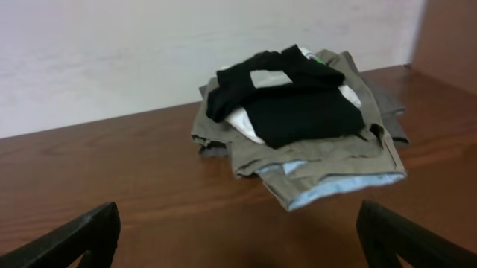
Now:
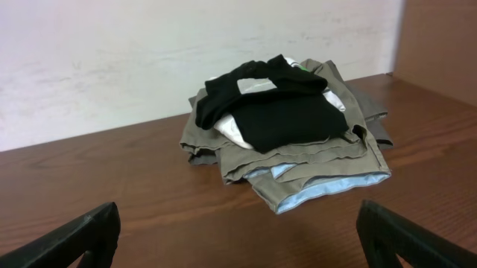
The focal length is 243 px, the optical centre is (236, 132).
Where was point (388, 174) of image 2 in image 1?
[404, 174]
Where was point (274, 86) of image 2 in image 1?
[289, 80]
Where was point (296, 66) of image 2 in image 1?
[311, 58]
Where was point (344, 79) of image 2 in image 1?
[360, 70]
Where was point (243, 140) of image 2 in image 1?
[255, 135]
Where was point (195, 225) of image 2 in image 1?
[206, 218]
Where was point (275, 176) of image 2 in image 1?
[287, 172]
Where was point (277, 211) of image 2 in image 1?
[288, 208]
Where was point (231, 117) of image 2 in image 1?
[244, 111]
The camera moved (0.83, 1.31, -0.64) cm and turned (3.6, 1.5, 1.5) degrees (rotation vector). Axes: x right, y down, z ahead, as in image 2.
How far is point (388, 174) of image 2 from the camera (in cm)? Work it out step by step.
In image 1: (404, 174)
Lens distortion: small
Without the rotation = (404, 174) rotated by (-3.6, -1.5, -1.5) degrees = (398, 185)
Disparity in y = 185 − 174 = 11 px
Pixels from centre = 185 − 132 = 53 px
Depth = (focal length × move down − pixels from centre × move ahead) ÷ disparity = (243 × 1.31 − 53 × (-0.64)) ÷ 11 = (318.33 − (-33.92)) ÷ 11 = 352.25 ÷ 11 = 32.0 cm
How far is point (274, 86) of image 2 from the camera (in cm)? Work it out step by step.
In image 1: (289, 80)
Lens distortion: small
Without the rotation = (289, 80) rotated by (-3.6, -1.5, -1.5) degrees = (281, 95)
Disparity in y = 95 − 86 = 9 px, too small to triangulate
Depth ≈ 34.6 cm
